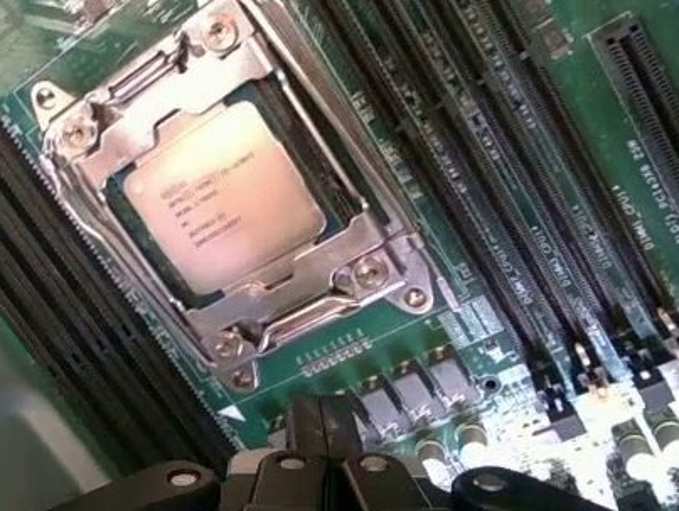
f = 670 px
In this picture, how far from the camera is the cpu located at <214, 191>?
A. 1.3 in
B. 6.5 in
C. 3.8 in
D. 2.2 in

B.

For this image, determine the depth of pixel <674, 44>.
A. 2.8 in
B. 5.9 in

B.

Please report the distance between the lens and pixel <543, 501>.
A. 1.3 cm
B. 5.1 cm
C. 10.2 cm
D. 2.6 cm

C.

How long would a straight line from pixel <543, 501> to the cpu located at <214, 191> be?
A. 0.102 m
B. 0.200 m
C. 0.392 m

A.

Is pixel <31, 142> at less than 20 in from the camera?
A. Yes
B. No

A.

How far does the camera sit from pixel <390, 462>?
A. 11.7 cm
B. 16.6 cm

A.

